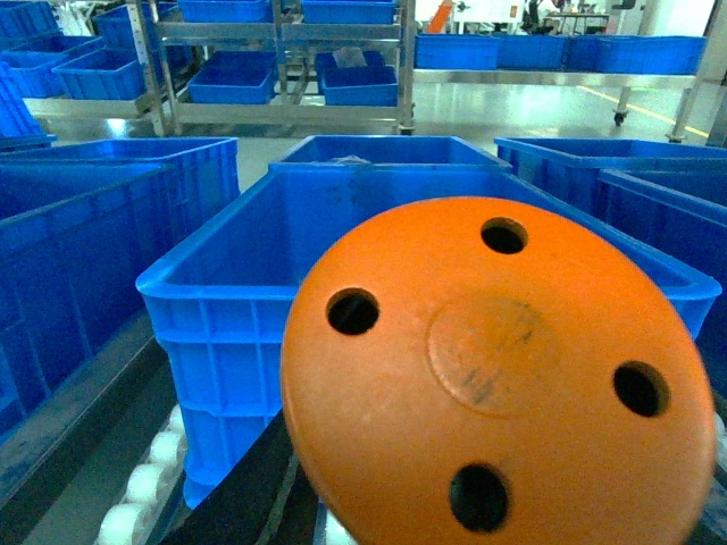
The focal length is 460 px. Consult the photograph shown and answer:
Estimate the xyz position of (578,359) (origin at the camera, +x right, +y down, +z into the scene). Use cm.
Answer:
(3.2, 1.2, 7.0)

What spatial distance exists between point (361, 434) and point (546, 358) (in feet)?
0.101

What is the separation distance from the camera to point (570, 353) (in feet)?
0.233

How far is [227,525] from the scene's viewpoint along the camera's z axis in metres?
0.064

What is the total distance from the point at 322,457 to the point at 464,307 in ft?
0.105

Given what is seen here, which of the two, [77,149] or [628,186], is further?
[77,149]

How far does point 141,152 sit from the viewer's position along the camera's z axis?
3.517ft

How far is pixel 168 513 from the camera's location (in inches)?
13.02

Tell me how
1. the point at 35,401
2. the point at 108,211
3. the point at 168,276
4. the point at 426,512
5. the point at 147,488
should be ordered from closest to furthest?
the point at 426,512, the point at 168,276, the point at 147,488, the point at 35,401, the point at 108,211

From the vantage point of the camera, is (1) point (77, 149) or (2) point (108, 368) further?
(1) point (77, 149)

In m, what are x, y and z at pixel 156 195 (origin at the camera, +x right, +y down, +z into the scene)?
(-0.291, -0.117, 0.611)

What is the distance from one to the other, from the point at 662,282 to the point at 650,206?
0.287 m

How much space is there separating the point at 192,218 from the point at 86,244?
34.9cm

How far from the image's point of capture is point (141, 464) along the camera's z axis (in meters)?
0.344

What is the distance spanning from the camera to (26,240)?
37.3cm

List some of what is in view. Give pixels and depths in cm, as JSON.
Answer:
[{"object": "blue crate", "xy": [216, 330], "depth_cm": 24.6}]

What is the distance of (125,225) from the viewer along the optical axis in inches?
20.94

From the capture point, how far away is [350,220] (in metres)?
0.644
